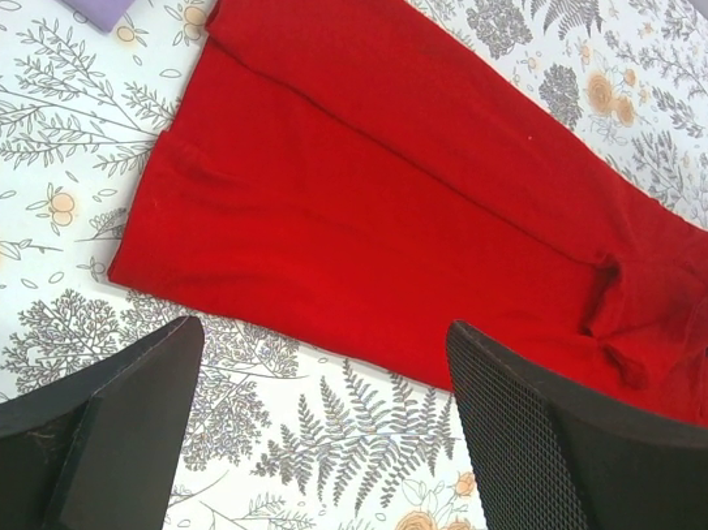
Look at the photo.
(1) Compare the spot at (321, 300) with the spot at (91, 262): which one is closer to the camera?
Solution: Should be the spot at (91, 262).
(2) What is the distance between the camera and the spot at (543, 474)?
Solution: It's roughly 3 inches from the lens.
(3) Depth check: is the spot at (455, 350) in front of the spot at (588, 328) from the camera's point of view? (Y/N)
Solution: Y.
